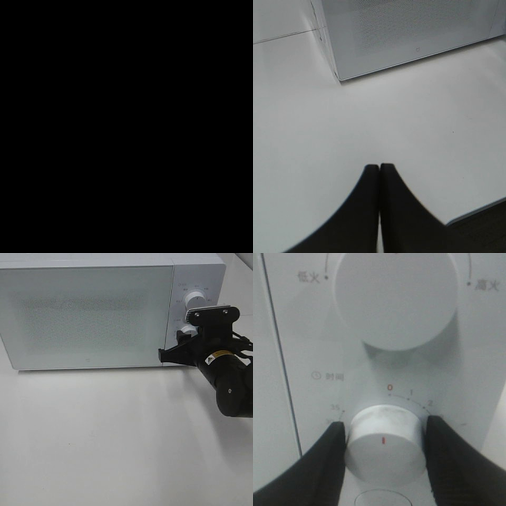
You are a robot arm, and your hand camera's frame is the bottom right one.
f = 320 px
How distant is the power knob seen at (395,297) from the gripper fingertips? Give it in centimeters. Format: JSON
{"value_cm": 6.2}
